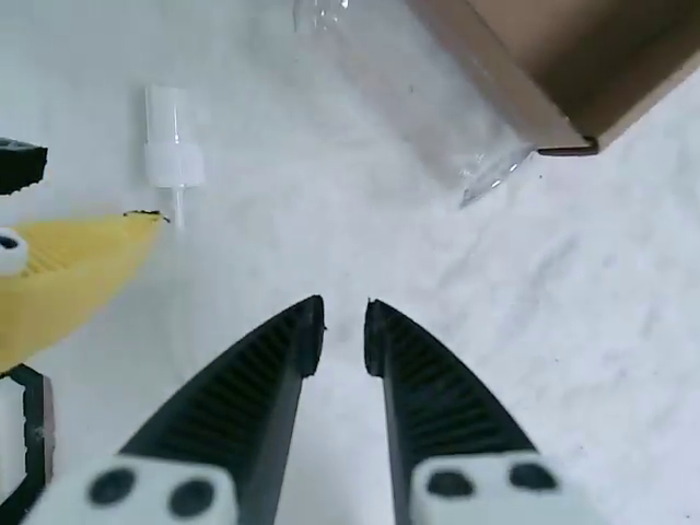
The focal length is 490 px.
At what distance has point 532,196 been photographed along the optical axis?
0.218 meters

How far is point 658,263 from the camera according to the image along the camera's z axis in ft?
0.717

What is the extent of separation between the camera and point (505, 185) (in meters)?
0.219

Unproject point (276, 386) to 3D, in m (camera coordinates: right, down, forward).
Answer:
(-0.018, 0.026, 0.104)

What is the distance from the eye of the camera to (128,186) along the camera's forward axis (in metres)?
0.220

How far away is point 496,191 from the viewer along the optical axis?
220mm

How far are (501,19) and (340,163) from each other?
0.092m

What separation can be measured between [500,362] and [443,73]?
130mm

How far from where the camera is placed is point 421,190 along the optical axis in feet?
0.725

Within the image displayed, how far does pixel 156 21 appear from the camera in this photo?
212 mm

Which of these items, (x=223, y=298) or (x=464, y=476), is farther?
(x=223, y=298)

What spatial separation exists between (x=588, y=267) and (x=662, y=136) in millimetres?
64

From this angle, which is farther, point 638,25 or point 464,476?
point 638,25

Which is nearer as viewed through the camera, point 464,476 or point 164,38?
point 464,476

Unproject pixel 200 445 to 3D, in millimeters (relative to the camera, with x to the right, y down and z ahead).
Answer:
(-27, 31, 85)

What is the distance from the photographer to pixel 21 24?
208 millimetres

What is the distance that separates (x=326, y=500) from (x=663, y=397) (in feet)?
0.532

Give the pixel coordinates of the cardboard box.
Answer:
(492,77)
